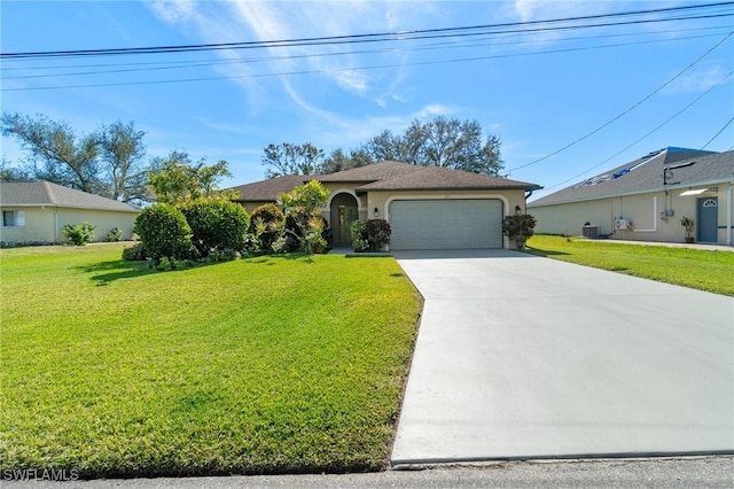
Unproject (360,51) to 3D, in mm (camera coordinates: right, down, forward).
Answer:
(-197, -6048, 10836)

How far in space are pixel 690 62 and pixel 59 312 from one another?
23.1 meters

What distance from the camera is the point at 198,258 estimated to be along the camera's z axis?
471 inches

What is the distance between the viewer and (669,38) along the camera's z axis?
434 inches

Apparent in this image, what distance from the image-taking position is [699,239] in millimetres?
16328

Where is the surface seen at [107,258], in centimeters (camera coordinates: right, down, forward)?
(-1008, 56, 1344)

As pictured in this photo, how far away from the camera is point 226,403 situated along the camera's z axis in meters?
2.84

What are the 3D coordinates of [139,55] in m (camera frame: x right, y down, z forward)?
(-6.53, -5.42, 9.94)

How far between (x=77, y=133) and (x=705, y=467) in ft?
154

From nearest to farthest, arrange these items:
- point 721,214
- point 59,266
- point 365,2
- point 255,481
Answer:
point 255,481, point 365,2, point 59,266, point 721,214

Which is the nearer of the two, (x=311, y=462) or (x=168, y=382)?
(x=311, y=462)

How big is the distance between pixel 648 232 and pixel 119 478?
23752 mm

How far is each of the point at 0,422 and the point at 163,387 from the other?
108 cm

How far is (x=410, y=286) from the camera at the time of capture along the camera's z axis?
7.42 metres

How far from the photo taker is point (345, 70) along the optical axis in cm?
1212

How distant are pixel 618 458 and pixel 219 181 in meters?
15.3

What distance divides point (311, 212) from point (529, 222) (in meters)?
9.07

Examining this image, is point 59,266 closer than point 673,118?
Yes

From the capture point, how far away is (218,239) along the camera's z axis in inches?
476

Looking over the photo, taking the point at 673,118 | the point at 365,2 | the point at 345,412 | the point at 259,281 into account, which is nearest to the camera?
the point at 345,412

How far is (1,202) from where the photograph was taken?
20.7 m

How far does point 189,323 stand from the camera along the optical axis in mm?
5051
